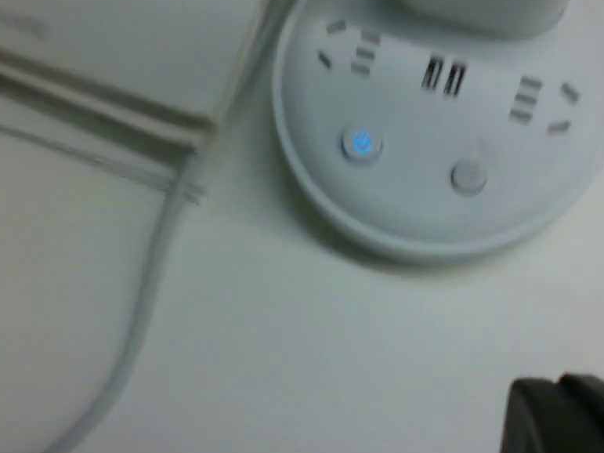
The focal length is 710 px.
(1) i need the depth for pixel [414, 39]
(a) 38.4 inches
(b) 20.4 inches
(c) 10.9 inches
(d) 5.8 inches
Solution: (c)
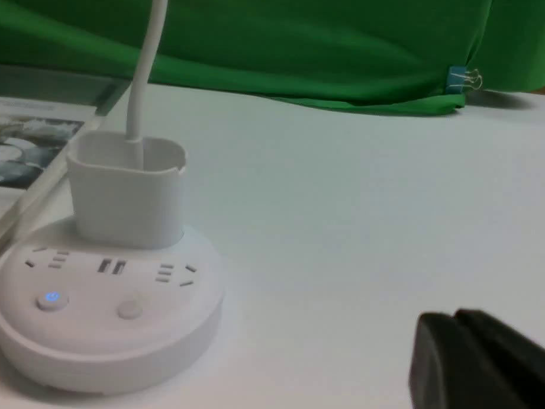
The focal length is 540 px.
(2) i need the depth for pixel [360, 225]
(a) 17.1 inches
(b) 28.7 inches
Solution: (a)
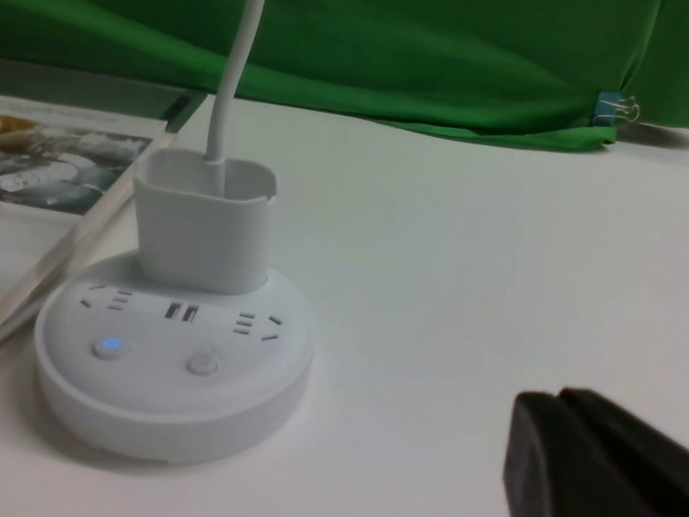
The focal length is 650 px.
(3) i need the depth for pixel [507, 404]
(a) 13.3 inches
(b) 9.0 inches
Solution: (a)
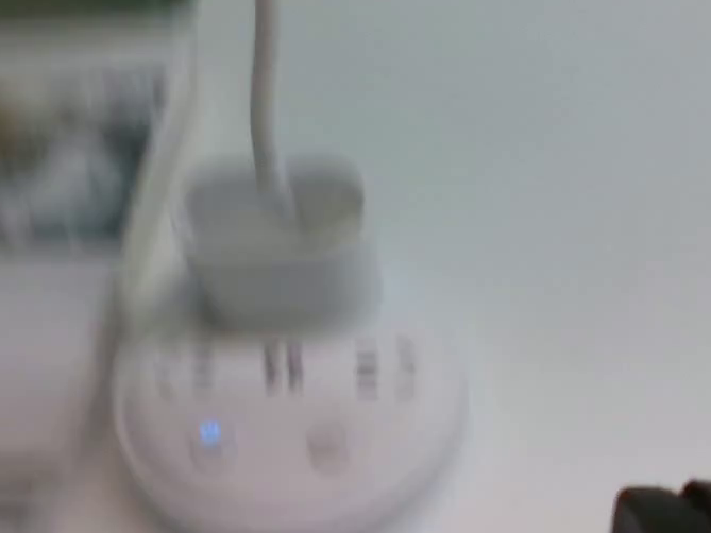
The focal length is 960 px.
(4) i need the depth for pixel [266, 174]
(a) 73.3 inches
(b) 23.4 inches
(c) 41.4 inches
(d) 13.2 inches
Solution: (d)
